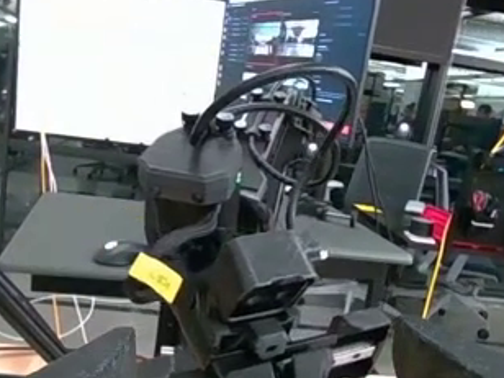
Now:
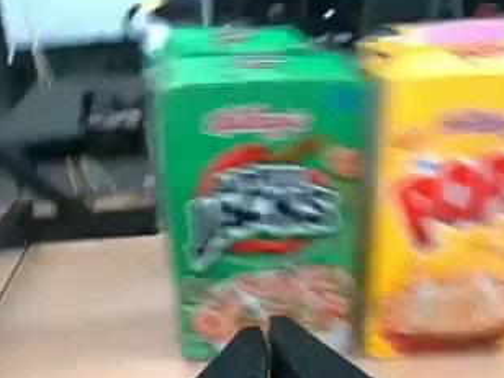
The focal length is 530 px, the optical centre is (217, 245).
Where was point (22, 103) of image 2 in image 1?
[30, 214]
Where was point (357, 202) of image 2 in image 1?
out of view
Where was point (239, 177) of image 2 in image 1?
moved
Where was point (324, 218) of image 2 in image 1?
out of view
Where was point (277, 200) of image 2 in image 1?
out of view
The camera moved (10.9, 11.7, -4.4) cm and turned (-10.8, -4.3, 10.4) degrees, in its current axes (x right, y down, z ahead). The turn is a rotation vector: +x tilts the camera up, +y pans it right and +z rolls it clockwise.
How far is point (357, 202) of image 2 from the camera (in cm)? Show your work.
In image 1: out of view, so can't triangulate
Estimated depth ≈ 20.5 cm
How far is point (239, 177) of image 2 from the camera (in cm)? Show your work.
In image 1: it moved, so can't triangulate
Estimated depth ≈ 20.1 cm
